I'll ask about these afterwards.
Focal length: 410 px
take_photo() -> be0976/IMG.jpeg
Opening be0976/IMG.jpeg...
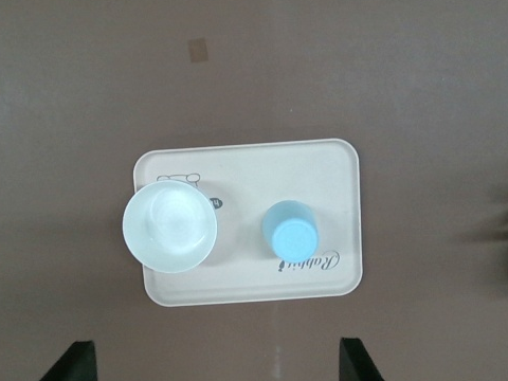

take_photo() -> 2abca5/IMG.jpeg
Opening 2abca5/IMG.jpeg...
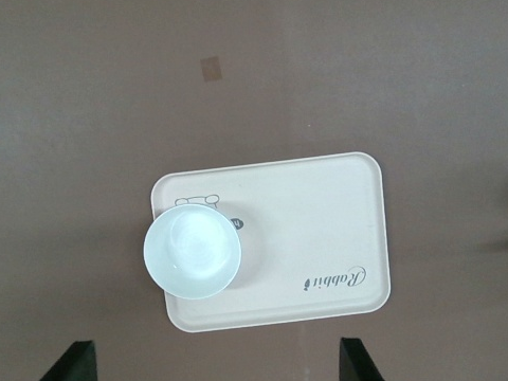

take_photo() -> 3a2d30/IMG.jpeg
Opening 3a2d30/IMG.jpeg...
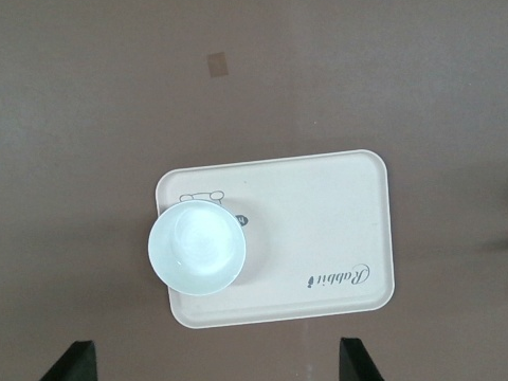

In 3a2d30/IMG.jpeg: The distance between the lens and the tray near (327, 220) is 21.7 inches.
